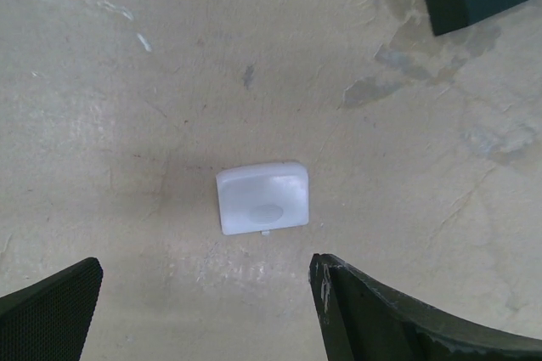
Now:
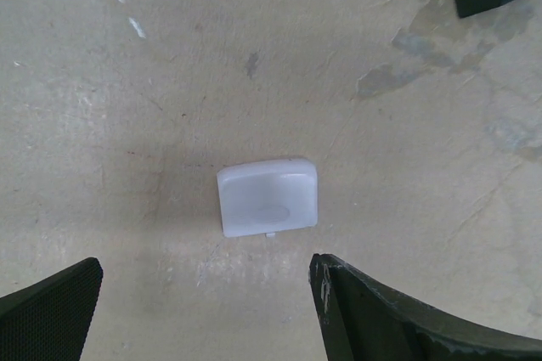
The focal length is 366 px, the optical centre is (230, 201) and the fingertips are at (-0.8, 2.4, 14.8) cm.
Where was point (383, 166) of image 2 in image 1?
[369, 169]
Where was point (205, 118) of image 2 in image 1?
[205, 124]
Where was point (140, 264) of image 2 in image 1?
[144, 260]
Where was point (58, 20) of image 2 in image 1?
[72, 35]
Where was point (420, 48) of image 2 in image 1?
[400, 63]
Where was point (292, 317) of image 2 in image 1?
[286, 311]
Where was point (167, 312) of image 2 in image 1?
[169, 306]
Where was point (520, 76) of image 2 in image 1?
[490, 88]
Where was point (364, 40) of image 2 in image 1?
[350, 55]
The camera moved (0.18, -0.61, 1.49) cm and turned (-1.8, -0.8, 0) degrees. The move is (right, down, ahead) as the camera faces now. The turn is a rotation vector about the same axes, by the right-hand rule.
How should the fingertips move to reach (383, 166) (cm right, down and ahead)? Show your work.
In image 1: (369, 169)
Lens distortion: small
Without the rotation = (369, 169) rotated by (1.8, 0.8, 0) degrees = (375, 157)
Shift in y = 157 - 166 = -9 px, too small to triangulate
Depth by eye: about 18.7 cm
Right of the camera = (x - centre x) * depth / focal length = (383 - 230) * 18.7 / 366 = 7.8 cm
Down from the camera = (y - centre y) * depth / focal length = (166 - 201) * 18.7 / 366 = -1.8 cm
Offset = (right, down, depth) - fingertips = (7.8, -1.8, 18.7) - (-0.8, 2.4, 14.8) = (8.6, -4.2, 3.9) cm
Between the fingers? no
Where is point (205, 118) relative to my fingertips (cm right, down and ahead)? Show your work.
In image 1: (205, 124)
Lens distortion: small
Without the rotation = (205, 124) rotated by (1.8, 0.8, 0) degrees = (210, 112)
Shift in y = 112 - 118 = -6 px, too small to triangulate
Depth by eye: about 17.2 cm
Right of the camera = (x - centre x) * depth / focal length = (205 - 230) * 17.2 / 366 = -1.2 cm
Down from the camera = (y - centre y) * depth / focal length = (118 - 201) * 17.2 / 366 = -3.9 cm
Offset = (right, down, depth) - fingertips = (-1.2, -3.9, 17.2) - (-0.8, 2.4, 14.8) = (-0.4, -6.3, 2.4) cm
Between the fingers? no
